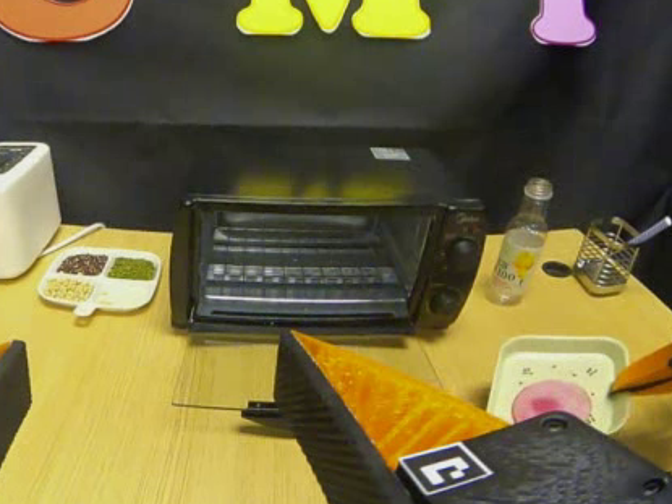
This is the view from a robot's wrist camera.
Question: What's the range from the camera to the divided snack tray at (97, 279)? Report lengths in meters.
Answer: Roughly 0.632 m.

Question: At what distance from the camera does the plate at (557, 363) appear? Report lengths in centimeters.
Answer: Close to 56.6 cm.

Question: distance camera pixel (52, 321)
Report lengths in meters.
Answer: Pixel (52, 321) sits about 0.555 m away.

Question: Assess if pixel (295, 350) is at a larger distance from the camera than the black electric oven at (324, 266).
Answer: No.

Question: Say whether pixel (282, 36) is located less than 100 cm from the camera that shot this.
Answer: Yes.

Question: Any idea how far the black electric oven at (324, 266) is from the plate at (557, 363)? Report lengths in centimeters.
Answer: ~33.7 cm

